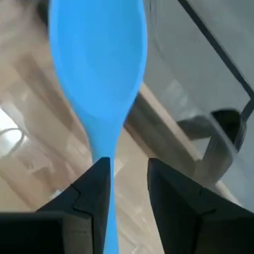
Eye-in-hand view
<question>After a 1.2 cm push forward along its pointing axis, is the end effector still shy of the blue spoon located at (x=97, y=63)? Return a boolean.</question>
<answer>true</answer>
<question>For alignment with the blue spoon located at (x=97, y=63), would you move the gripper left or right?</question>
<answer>Pretty sure it's left.</answer>
